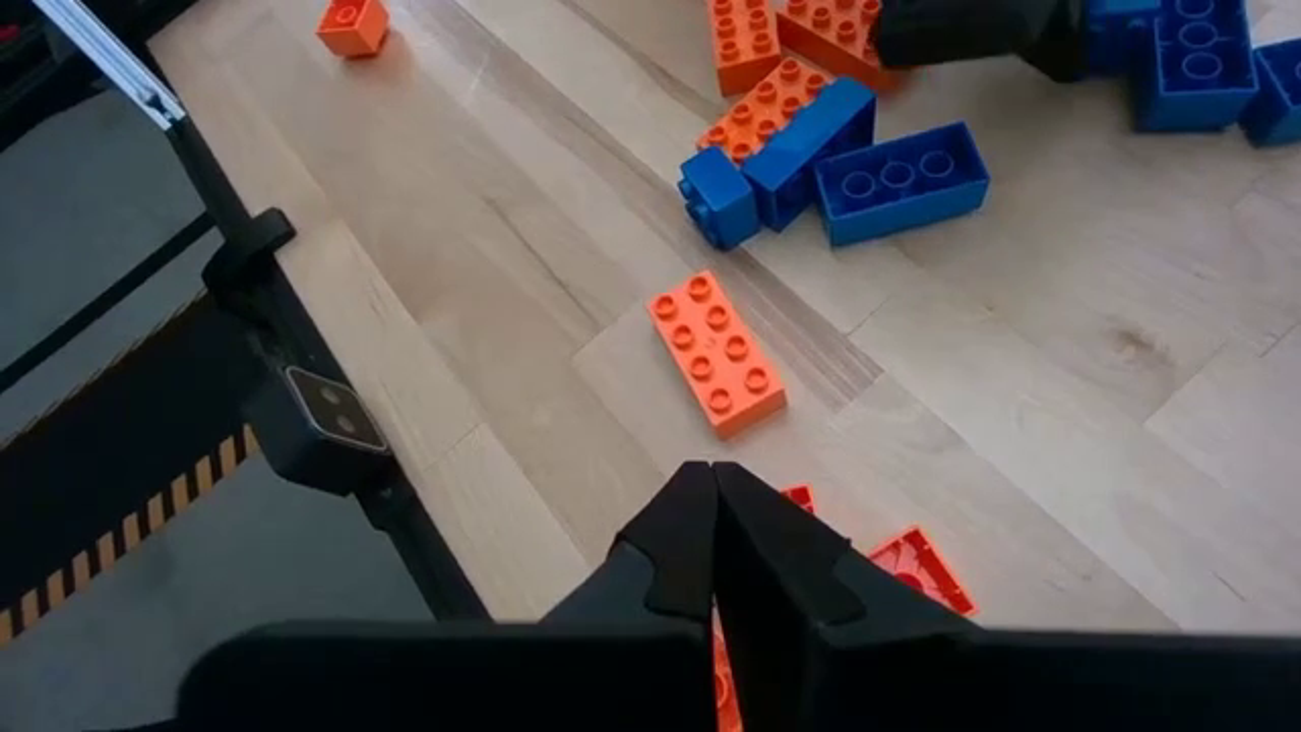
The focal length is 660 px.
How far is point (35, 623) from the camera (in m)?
1.331
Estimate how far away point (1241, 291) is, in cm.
24.2
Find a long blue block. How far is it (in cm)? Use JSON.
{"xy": [1194, 72], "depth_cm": 26.2}
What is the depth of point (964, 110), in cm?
30.0
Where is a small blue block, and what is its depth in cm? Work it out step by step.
Location: (909, 181)
Endpoints: (890, 140), (913, 227)
Span in the image = √((913 − 890)² + (227 − 140)²) = 90 px
True span ≈ 3.8 cm
Distance = focal length × true span ÷ span in the image = 660 × 3.8 ÷ 90 = 27.9 cm
